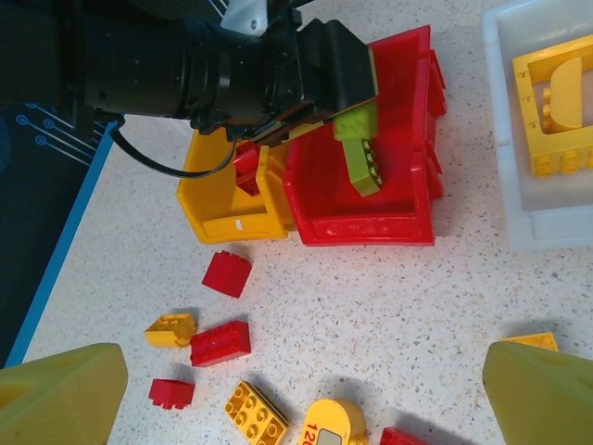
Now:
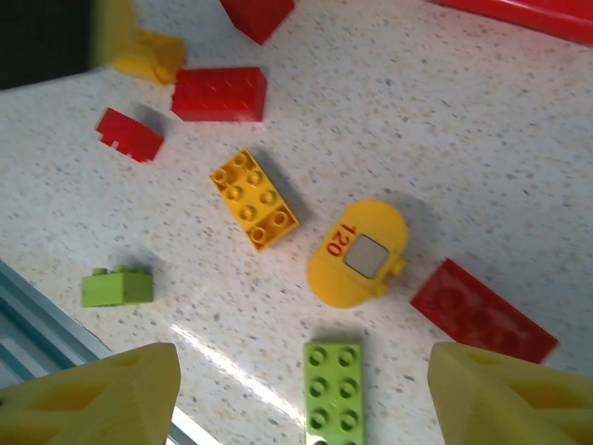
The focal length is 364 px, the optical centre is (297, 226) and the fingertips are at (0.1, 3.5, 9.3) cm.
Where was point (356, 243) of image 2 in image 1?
[320, 436]
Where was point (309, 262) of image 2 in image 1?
out of view
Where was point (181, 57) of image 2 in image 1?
[192, 324]
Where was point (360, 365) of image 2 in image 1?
out of view
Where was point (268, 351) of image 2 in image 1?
out of view
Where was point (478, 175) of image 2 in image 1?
[395, 349]
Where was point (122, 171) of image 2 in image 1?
[173, 418]
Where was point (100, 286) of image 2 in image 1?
out of view
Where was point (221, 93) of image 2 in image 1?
[219, 345]
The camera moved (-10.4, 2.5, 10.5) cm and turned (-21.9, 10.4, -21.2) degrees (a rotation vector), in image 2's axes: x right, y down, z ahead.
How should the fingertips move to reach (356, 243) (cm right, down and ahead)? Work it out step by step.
In image 1: (320, 436)
Lens distortion: small
With the camera's turn undone = (320, 436) rotated by (21.9, -10.4, 21.2) degrees = (210, 266)
Disparity in x = 210 − 356 = -146 px
Pixels from centre = 210 − 297 = -87 px
Depth = (focal length × move right − pixels from centre × move ahead) ÷ disparity = (364 × (-10.4) − (-87) × 10.5) ÷ (-146) = (-3785.6 − (-913.5)) ÷ (-146) = -2872.1 ÷ (-146) = 19.7 cm
Right of the camera = (x − centre x) × depth ÷ focal length = (356 − 297) × 19.7 ÷ 364 = 3.2 cm
Down from the camera = (y − centre y) × depth ÷ focal length = (243 − 226) × 19.7 ÷ 364 = 0.9 cm
From the fingertips = (right, down, depth) − fingertips = (3.2, 0.9, 19.7) − (0.1, 3.5, 9.3) = (3.1, -2.6, 10.4) cm
Is that point where the fingertips would close? no
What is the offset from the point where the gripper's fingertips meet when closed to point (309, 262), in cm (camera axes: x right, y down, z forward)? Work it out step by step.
In image 1: out of view, so can't triangulate
Depth by eye ≈ 19.8 cm
Right of the camera = (x − centre x) × depth ÷ focal length = (309 − 297) × 19.8 ÷ 364 = 0.7 cm
Down from the camera = (y − centre y) × depth ÷ focal length = (262 − 226) × 19.8 ÷ 364 = 2.0 cm
From the fingertips = (right, down, depth) − fingertips = (0.7, 2.0, 19.8) − (0.1, 3.5, 9.3) = (0.6, -1.5, 10.5) cm
Is that point where the fingertips would close? no
